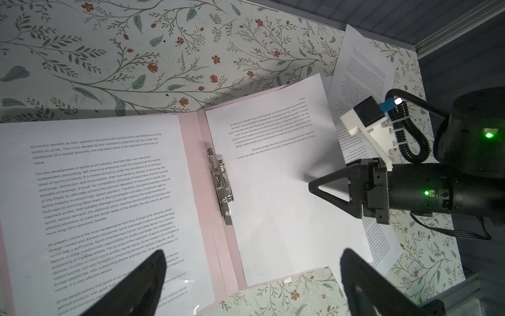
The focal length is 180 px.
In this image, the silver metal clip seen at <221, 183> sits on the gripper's left.
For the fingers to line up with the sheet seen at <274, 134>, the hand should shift 0.04 meters right.
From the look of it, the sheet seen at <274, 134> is 0.30 meters from the camera.
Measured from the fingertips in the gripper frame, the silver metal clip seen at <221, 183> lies 0.05 meters left, 0.09 meters down and 0.20 meters forward.
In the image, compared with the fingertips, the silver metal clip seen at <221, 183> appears higher.
